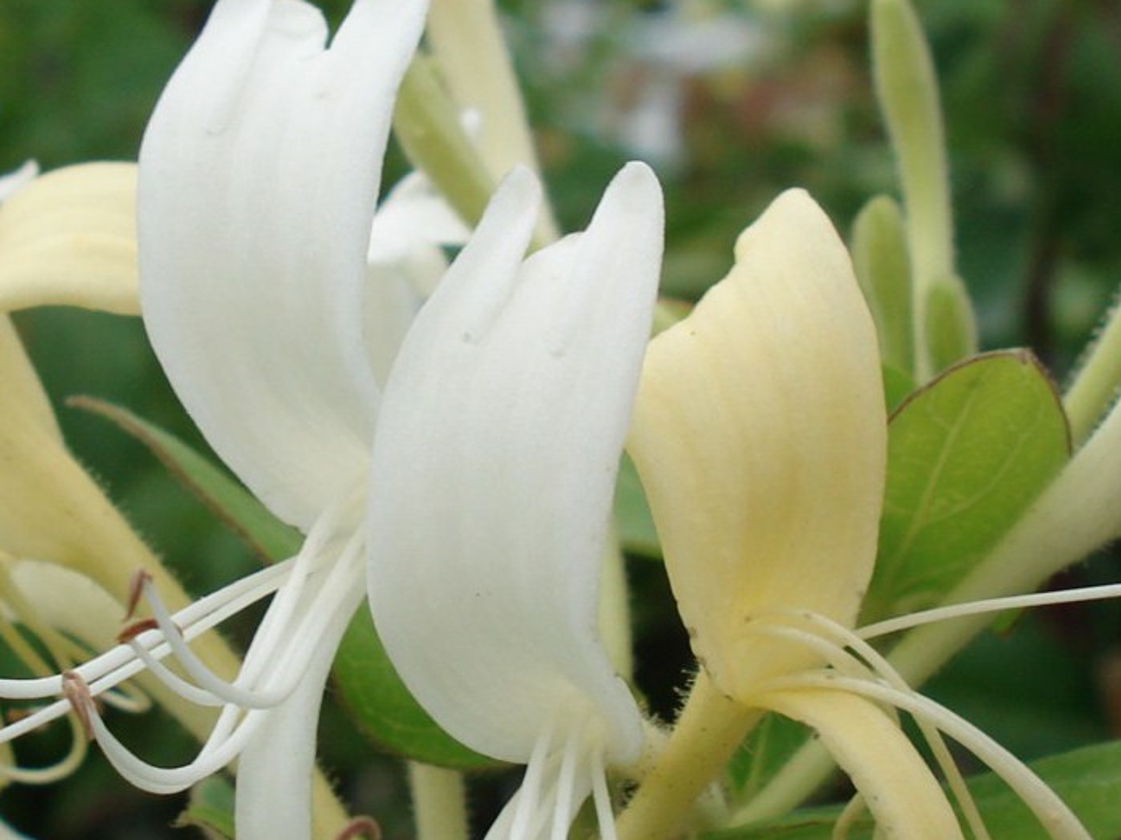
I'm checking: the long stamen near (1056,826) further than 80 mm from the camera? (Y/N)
Y
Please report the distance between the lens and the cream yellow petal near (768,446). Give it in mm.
102 mm
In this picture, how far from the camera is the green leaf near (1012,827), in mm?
122 mm
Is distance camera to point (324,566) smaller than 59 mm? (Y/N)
N
